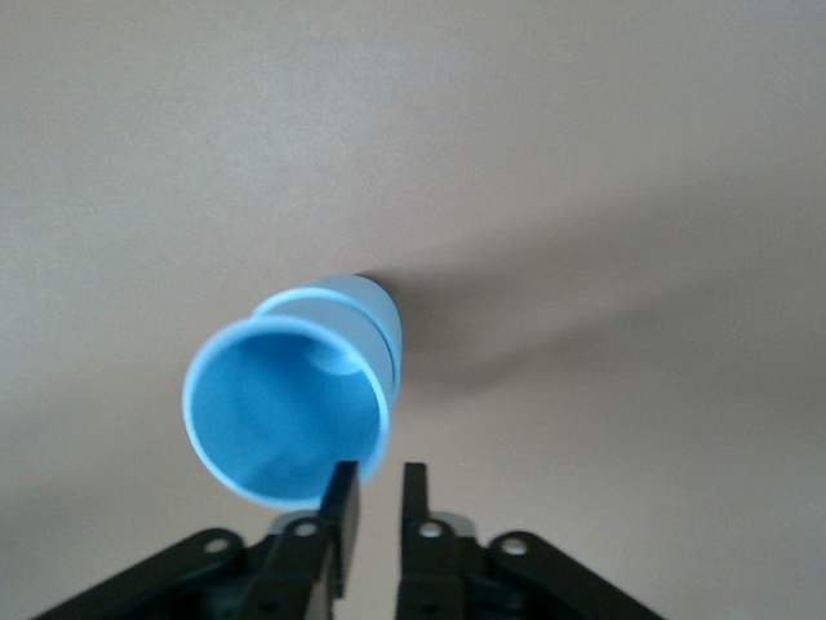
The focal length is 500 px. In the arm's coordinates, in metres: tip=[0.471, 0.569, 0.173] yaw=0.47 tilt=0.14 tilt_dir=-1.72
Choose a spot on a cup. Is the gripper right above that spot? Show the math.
Cup: pixel (291, 390)
Going straight down, the gripper lands at: (418, 340)
Error right in the picture ≈ -0.062 m
Error up in the picture ≈ -0.003 m
Picture right, in the arm's axes = (cos(yaw), sin(yaw)) = (cos(0.47), sin(0.47)) = (0.892, 0.453)
Picture up, in the arm's axes = (-sin(yaw), cos(yaw)) = (-0.453, 0.892)
Move = error right × picture right + error up × picture up = -0.062 × (0.892, 0.453) + (-0.003) × (-0.453, 0.892) = (-0.054, -0.031) m
Target = tip + move = (0.471, 0.569) + (-0.054, -0.031) = (0.417, 0.538) m
Distance to move = √((-0.054)² + (-0.031)²) = 0.062 m
Lined up (within 0.02 m)? 0.062 ≥ 0.02, so no
